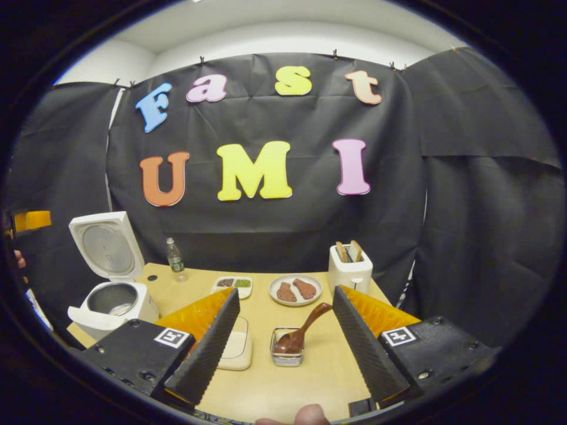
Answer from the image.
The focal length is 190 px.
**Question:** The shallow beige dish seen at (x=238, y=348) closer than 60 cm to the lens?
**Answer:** Yes.

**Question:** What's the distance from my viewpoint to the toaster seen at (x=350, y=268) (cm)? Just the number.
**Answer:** 53

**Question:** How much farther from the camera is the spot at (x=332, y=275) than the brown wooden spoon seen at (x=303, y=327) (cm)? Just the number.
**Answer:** 30

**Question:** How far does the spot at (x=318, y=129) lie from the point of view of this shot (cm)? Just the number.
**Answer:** 85

